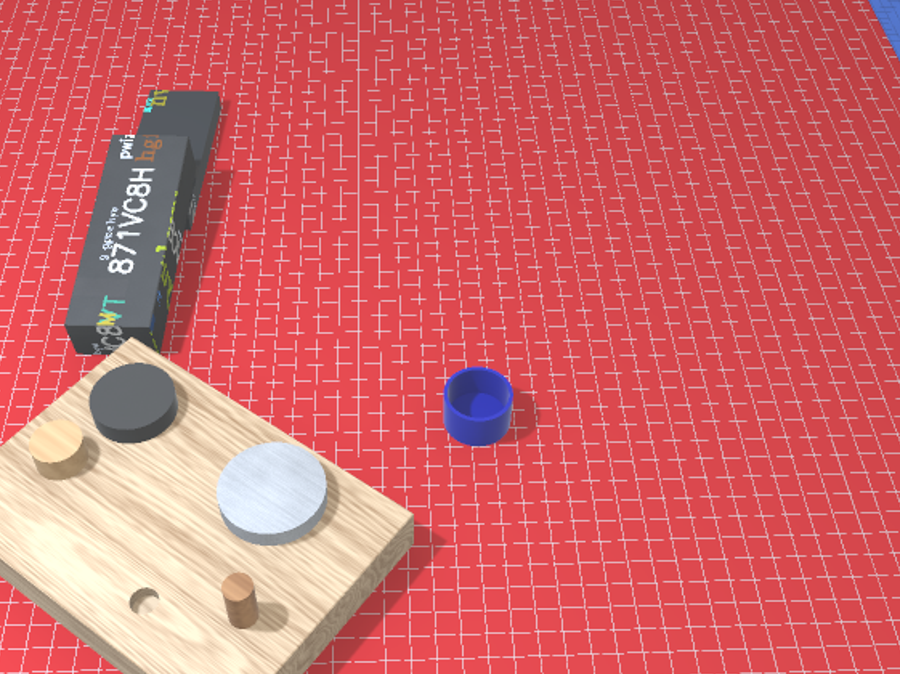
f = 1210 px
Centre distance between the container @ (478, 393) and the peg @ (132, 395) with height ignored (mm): 153 millimeters
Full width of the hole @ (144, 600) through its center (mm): 12 millimeters
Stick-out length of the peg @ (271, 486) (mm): 9 millimeters
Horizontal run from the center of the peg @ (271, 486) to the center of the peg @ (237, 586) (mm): 54 millimeters
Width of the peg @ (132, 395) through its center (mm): 37 millimeters
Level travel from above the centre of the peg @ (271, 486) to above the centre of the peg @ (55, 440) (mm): 95 millimeters
